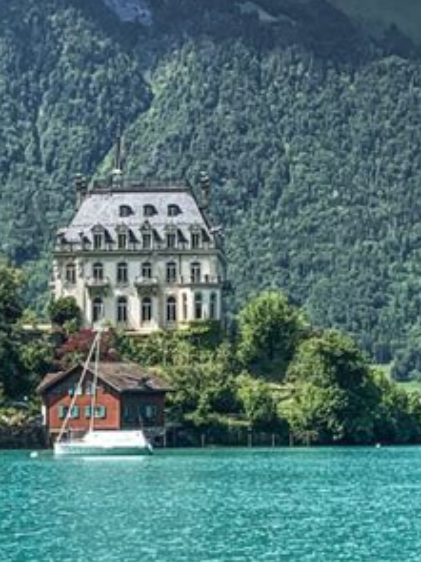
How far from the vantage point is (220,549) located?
240 ft

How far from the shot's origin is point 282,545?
247 feet

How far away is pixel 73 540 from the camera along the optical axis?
77.3m

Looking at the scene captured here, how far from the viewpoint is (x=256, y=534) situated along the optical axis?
261 feet

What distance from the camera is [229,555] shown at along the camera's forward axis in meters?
71.3

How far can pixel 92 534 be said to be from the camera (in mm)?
79743

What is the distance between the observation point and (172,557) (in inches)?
2781

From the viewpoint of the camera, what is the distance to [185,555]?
71.4m
